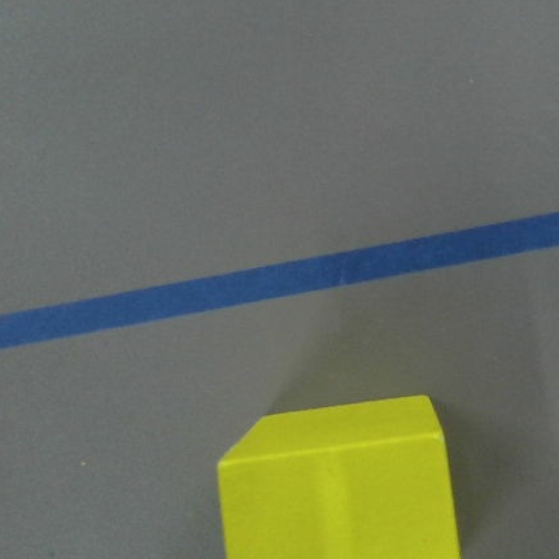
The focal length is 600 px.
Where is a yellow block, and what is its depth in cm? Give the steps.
Pixel: (341, 481)
Endpoints: (221, 504), (448, 475)
Span in pixels = sqrt((448 - 221)^2 + (504 - 475)^2) = 229 px
Real span ≈ 5.0 cm
Depth = focal length * real span / span in pixels = 600 * 5.0 / 229 = 13.1 cm
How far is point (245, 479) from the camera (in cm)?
13.1
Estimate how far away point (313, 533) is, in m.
0.130
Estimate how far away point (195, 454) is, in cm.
18.0
